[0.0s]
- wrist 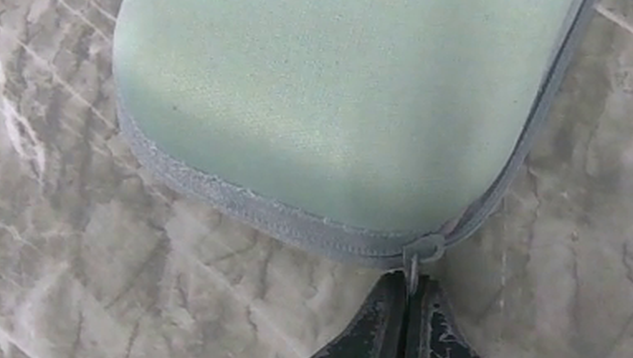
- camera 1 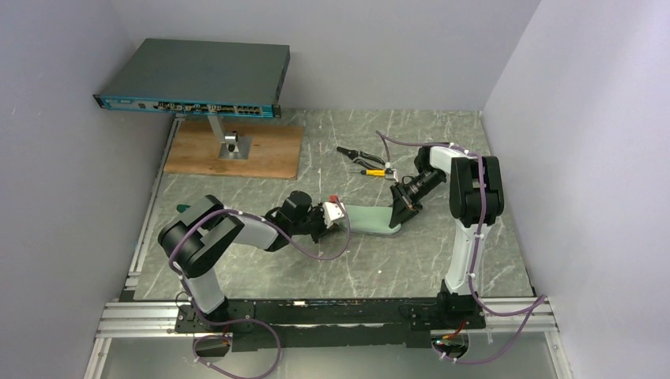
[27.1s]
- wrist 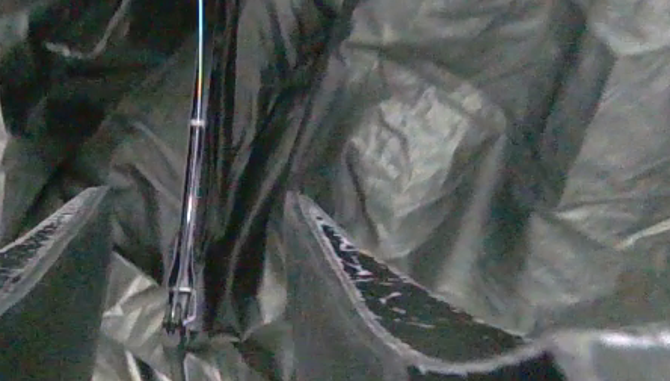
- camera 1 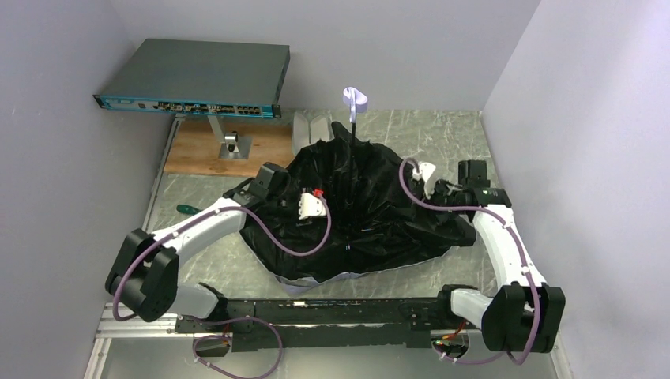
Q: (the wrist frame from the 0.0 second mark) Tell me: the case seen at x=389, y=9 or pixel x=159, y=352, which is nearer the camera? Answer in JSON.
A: {"value": "case seen at x=389, y=9"}
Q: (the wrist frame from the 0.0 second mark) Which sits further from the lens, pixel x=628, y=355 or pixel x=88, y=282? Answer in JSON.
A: {"value": "pixel x=88, y=282"}
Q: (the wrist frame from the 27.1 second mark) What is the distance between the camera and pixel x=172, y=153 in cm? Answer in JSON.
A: {"value_cm": 23.4}
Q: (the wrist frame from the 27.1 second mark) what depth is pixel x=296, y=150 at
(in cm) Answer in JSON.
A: {"value_cm": 22.7}
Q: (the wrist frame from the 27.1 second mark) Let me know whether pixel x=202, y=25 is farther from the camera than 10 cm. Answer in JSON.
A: {"value": true}
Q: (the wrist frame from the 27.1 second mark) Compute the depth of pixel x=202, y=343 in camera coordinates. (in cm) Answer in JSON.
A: {"value_cm": 24.5}
